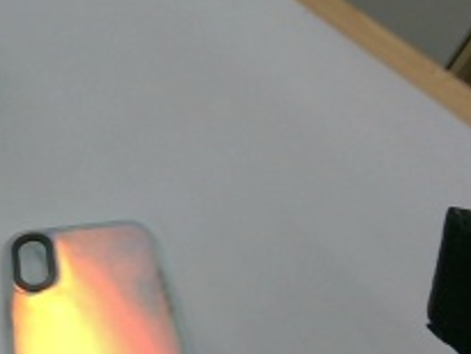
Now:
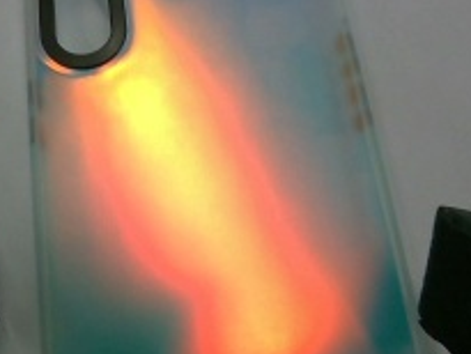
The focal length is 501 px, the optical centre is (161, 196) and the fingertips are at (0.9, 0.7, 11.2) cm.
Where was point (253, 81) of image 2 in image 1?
[117, 295]
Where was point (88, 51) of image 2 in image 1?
[36, 283]
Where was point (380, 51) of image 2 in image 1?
[178, 277]
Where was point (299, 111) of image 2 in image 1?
[140, 308]
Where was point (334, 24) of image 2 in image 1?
[154, 266]
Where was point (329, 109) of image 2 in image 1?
[154, 306]
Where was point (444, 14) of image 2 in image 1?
[209, 258]
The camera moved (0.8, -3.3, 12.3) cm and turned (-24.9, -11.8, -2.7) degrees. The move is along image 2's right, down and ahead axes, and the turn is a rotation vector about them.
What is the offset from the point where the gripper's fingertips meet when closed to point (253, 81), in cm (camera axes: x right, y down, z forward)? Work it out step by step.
In image 1: (117, 295)
Lens distortion: small
With the camera's turn undone = (117, 295) rotated by (24.9, 11.8, 2.7) degrees = (223, 73)
Disparity in x = 223 - 253 = -30 px
Pixels from centre = 223 - 161 = 62 px
Depth = (focal length * move right - pixels from centre * move ahead) / disparity = (501 * 0.8 - 62 * 12.3) / (-30) = (400.8 - 762.6) / (-30) = -361.8 / (-30) = 12.1 cm
Right of the camera = (x - centre x) * depth / focal length = (253 - 161) * 12.1 / 501 = 2.2 cm
Down from the camera = (y - centre y) * depth / focal length = (81 - 196) * 12.1 / 501 = -2.8 cm
Offset = (right, down, depth) - fingertips = (2.2, -2.8, 12.1) - (0.9, 0.7, 11.2) = (1.3, -3.5, 0.9) cm
If I closed now, would that point be between the fingertips? no
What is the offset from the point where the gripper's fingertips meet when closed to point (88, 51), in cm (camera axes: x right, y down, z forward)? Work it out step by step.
In image 1: (36, 283)
Lens distortion: small
With the camera's turn undone = (36, 283) rotated by (24.9, 11.8, 2.7) degrees = (143, 58)
Disparity in x = 143 - 88 = 55 px
Pixels from centre = 143 - 161 = -18 px
Depth = (focal length * move right - pixels from centre * move ahead) / disparity = (501 * 0.8 - (-18) * 12.3) / 55 = (400.8 - (-221.4)) / 55 = 622.2 / 55 = 11.3 cm
Right of the camera = (x - centre x) * depth / focal length = (88 - 161) * 11.3 / 501 = -1.6 cm
Down from the camera = (y - centre y) * depth / focal length = (51 - 196) * 11.3 / 501 = -3.3 cm
Offset = (right, down, depth) - fingertips = (-1.6, -3.3, 11.3) - (0.9, 0.7, 11.2) = (-2.5, -4.0, 0.1) cm
If I closed now, would that point be between the fingertips? no
